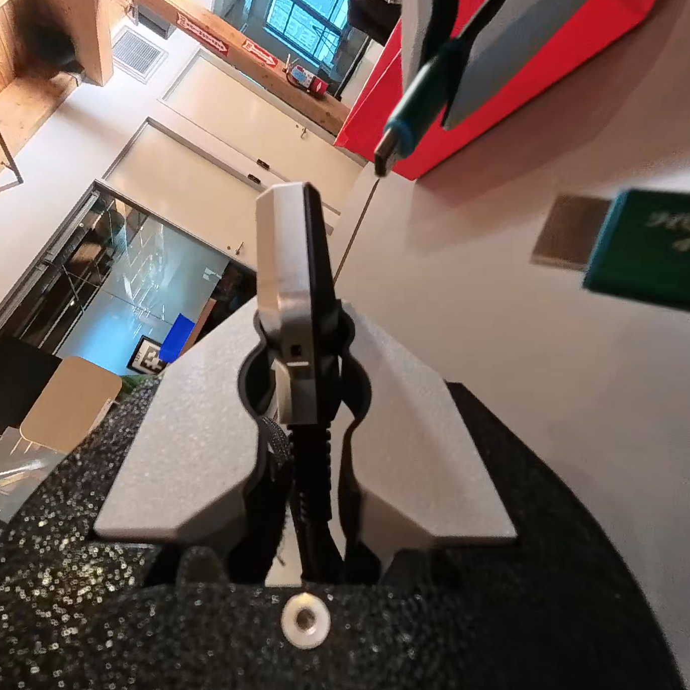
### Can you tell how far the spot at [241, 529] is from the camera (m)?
Roughly 0.071 m.

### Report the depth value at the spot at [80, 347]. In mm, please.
The spot at [80, 347] sits about 3399 mm away.

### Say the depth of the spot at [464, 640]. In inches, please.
It's 2.0 in away.

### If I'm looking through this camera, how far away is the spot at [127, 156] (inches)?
154.7 in.

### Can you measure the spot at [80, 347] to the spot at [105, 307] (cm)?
Approximately 43.0 cm.

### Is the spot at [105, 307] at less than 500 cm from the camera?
Yep.

